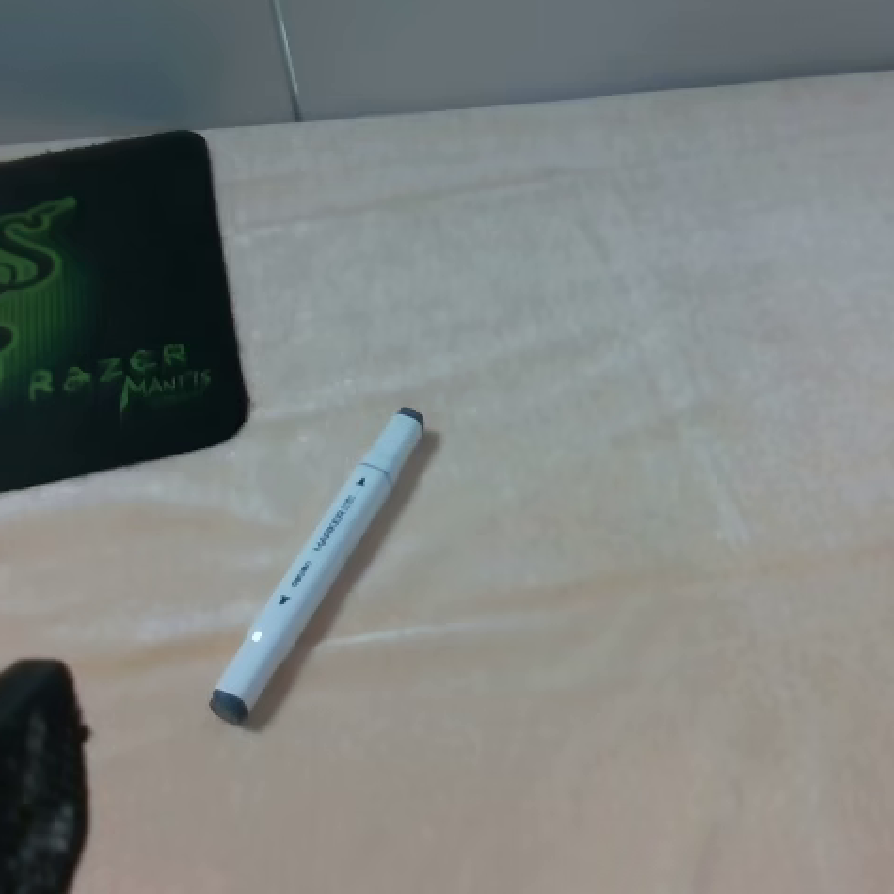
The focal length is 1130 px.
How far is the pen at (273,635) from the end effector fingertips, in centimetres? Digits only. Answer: 30
